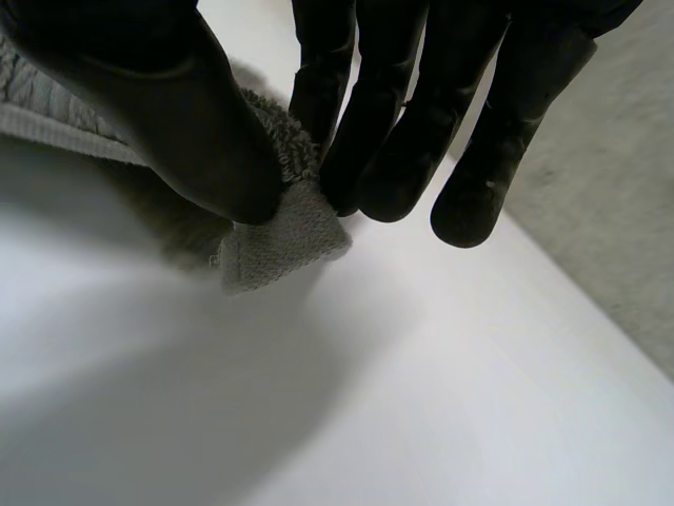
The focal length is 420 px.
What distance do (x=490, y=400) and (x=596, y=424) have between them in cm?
12.7

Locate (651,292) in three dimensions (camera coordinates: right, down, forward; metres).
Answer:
(0.403, 0.054, 0.520)

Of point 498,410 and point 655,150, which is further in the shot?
point 655,150

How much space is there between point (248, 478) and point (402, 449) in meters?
0.07

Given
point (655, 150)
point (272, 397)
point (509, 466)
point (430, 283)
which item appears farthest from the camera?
point (655, 150)

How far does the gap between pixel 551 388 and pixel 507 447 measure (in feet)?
0.31

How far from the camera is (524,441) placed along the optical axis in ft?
0.74

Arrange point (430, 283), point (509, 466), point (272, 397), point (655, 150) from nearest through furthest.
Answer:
1. point (272, 397)
2. point (509, 466)
3. point (430, 283)
4. point (655, 150)

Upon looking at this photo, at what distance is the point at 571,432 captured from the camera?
26.3cm

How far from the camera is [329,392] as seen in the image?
0.567 ft

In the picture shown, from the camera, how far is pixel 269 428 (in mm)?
149

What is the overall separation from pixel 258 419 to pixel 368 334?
7.6cm

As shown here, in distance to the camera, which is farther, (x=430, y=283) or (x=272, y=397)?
(x=430, y=283)

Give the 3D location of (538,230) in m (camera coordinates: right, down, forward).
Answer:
(0.291, -0.027, 0.585)

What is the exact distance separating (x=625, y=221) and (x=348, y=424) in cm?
52.4

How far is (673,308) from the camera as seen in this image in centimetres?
51.0

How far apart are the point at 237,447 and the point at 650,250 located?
0.57 m

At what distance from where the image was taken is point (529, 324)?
35.2cm

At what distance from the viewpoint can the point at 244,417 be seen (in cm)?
14.8

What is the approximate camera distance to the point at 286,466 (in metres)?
0.14

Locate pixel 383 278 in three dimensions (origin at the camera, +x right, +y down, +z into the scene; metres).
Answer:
(0.031, 0.018, 0.259)

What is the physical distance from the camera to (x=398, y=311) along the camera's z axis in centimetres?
23.7

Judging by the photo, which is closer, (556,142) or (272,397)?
(272,397)
